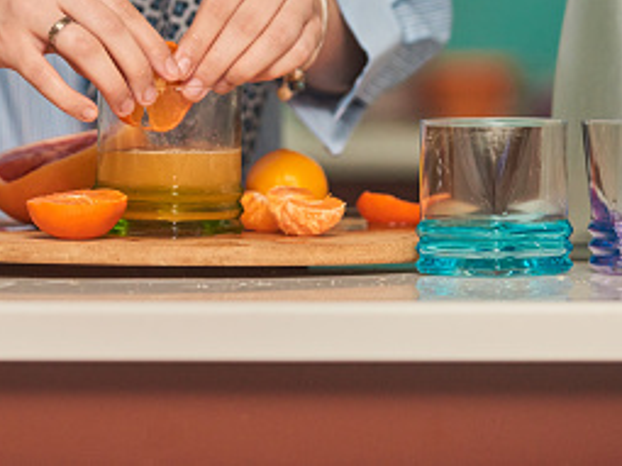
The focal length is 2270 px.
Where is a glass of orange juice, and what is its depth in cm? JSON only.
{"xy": [174, 169], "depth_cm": 144.0}
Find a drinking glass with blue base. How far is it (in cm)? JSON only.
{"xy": [493, 198], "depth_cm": 135.3}
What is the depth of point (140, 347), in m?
1.21
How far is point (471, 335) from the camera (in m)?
1.22
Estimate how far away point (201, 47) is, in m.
1.47
